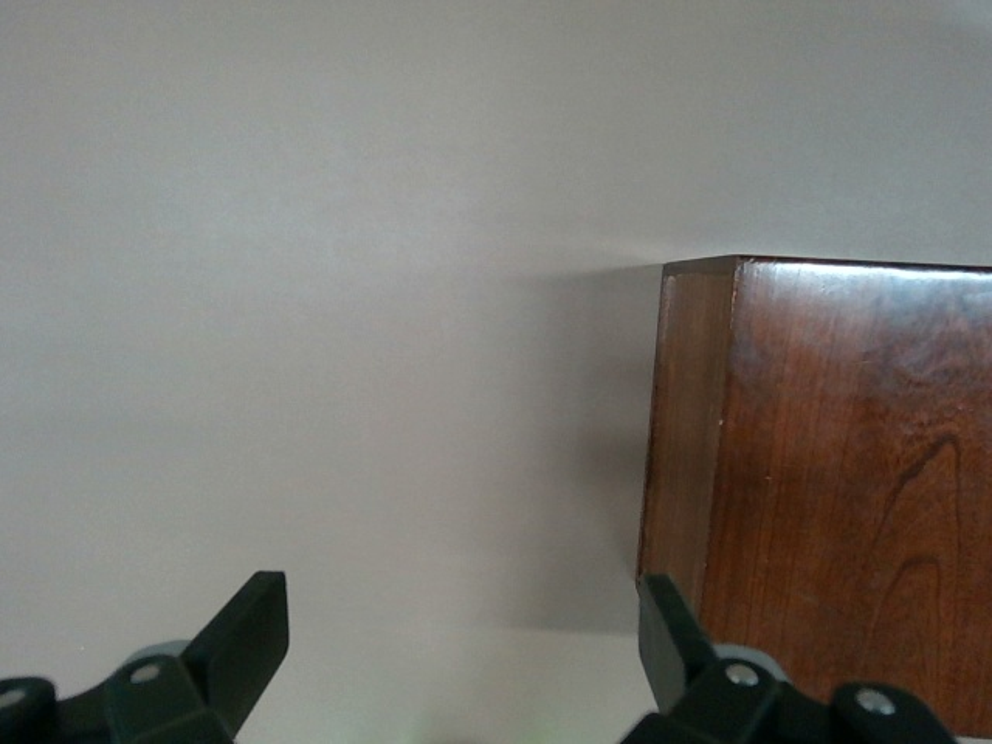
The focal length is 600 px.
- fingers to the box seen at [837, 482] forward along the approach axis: 25.1 cm.
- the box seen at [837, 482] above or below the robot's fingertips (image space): Above.
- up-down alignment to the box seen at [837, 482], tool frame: Down: 3.3 cm.
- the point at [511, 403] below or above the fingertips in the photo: Above.
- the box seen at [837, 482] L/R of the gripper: Right.
